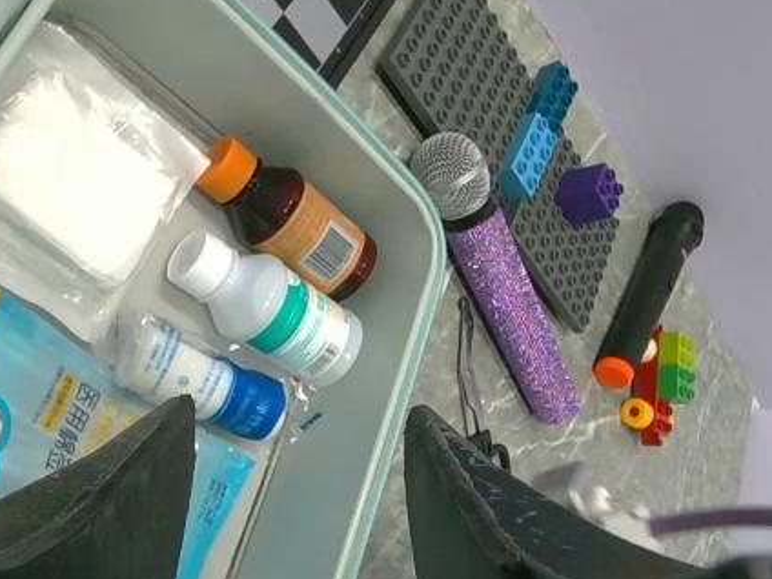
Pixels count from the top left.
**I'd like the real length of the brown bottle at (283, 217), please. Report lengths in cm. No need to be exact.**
Probably 10 centimeters.

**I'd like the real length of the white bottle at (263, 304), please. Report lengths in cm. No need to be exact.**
Probably 11 centimeters.

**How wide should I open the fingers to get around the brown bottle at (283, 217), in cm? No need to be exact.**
I'd put it at 4 centimeters.

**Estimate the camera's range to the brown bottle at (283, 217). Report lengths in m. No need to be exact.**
Its depth is about 0.35 meters.

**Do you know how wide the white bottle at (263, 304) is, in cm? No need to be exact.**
Maybe 4 centimeters.

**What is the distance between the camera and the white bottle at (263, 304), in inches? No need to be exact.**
I'd estimate 13 inches.

